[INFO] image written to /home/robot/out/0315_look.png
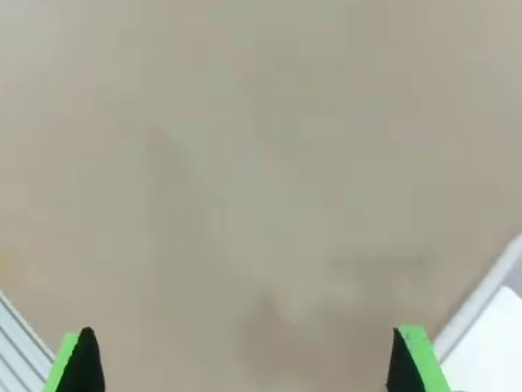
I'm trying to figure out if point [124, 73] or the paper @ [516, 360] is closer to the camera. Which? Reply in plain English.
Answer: the paper @ [516, 360]
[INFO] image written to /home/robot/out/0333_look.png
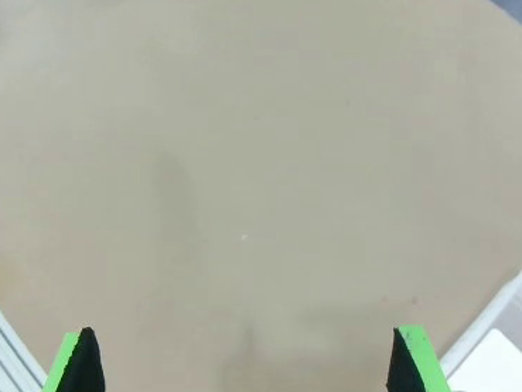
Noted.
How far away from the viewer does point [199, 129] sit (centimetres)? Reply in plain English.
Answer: Point [199, 129] sits about 49.2 cm away.
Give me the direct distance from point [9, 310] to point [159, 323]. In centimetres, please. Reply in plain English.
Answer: It's about 16.3 cm.
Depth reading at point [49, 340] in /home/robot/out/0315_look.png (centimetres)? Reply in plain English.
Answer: Somewhere near 46.0 cm.
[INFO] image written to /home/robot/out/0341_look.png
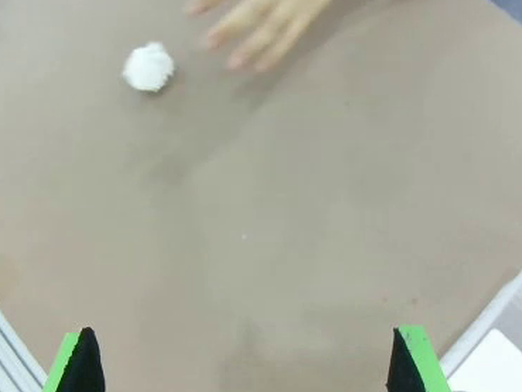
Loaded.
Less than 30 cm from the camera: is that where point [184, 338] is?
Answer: Nope.
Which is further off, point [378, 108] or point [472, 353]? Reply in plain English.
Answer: It's point [378, 108].
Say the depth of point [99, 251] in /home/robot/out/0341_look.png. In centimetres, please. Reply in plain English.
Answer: Its depth is about 47.1 cm.
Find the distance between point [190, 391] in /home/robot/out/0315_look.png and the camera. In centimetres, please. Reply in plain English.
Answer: Somewhere near 43.2 cm.
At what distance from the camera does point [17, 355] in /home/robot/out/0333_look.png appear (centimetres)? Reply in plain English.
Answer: About 58.1 cm from the camera.
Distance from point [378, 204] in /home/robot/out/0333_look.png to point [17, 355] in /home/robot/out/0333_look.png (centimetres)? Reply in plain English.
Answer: My estimate is 47.5 cm.
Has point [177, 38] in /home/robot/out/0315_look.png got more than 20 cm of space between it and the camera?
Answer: Yep.
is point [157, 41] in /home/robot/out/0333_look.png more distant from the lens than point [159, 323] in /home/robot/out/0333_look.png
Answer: Yep.
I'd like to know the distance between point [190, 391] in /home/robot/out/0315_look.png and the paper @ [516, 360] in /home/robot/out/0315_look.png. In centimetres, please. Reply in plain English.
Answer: Approximately 28.6 cm.
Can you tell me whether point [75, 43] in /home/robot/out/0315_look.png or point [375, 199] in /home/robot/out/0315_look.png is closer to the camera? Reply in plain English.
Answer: Pretty sure it's point [375, 199] in /home/robot/out/0315_look.png.
